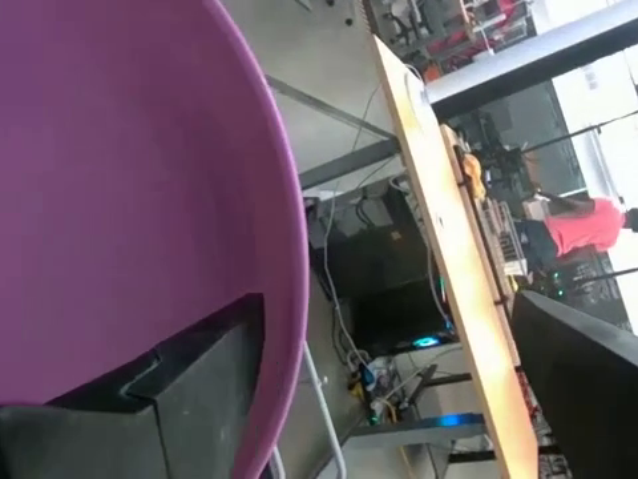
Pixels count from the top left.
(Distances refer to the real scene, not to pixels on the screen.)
The straight-line distance between the point at x=412, y=402 and the point at x=457, y=123 is 1.65 m.
The camera sees the point at x=412, y=402 at a depth of 2.56 m.
The distance from the camera to the point at x=433, y=288 is 2.03 m.
The segment joining the point at x=546, y=178 and the point at x=447, y=313 has a length of 1.15 m.
The range from the camera to the point at x=580, y=37 is 1.39 m.
How much farther the point at x=295, y=59 is than the point at x=447, y=313 from the camera: 0.58 m.
The distance from the camera to the point at x=457, y=123 is 2.33 m.
